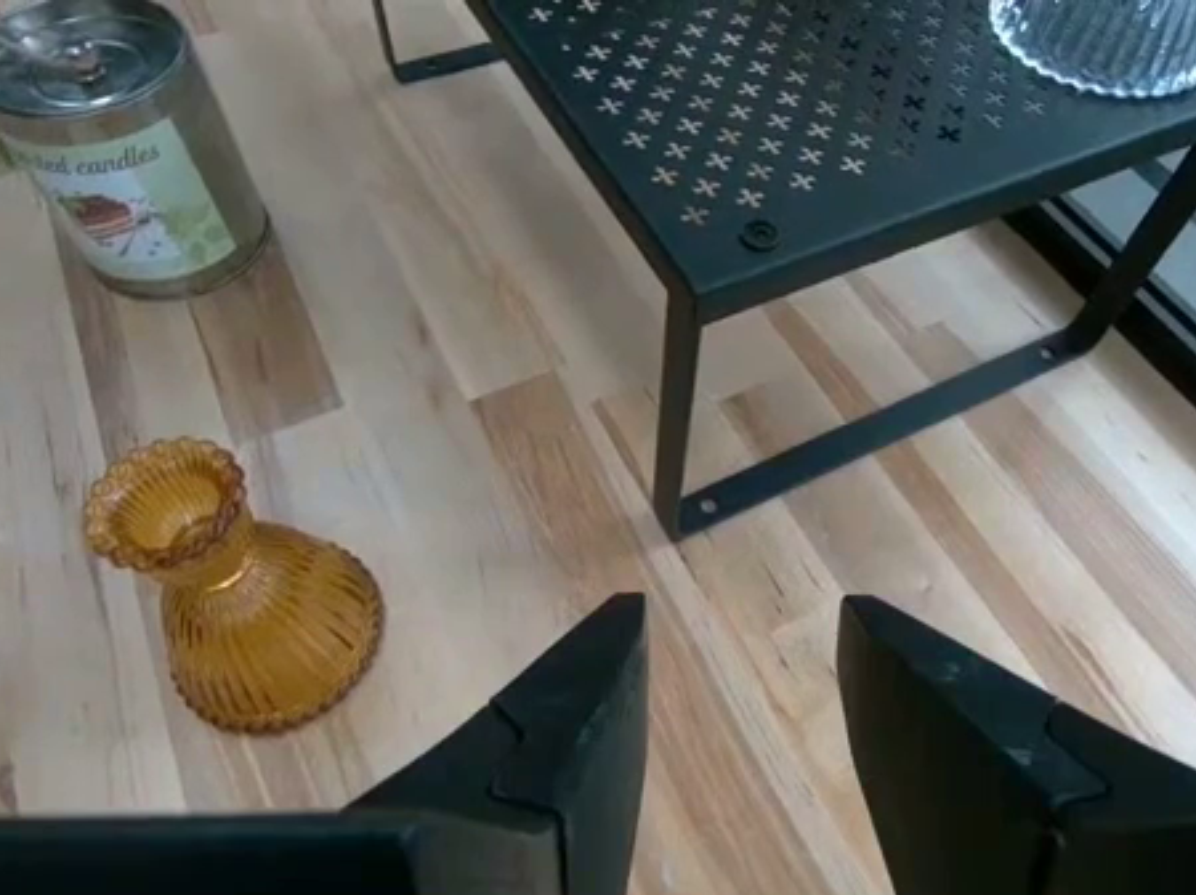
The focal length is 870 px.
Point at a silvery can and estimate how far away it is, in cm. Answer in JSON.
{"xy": [83, 75], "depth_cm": 30.3}
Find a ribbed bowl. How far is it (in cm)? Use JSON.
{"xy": [1122, 49], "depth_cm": 24.8}
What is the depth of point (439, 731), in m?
0.273
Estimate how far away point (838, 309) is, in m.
0.379
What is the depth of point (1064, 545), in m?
0.323
